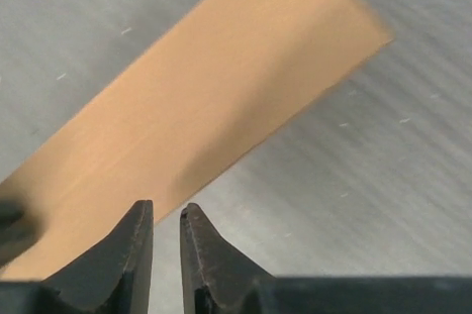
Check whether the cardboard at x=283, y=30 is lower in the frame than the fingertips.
No

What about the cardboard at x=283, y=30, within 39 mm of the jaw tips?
No

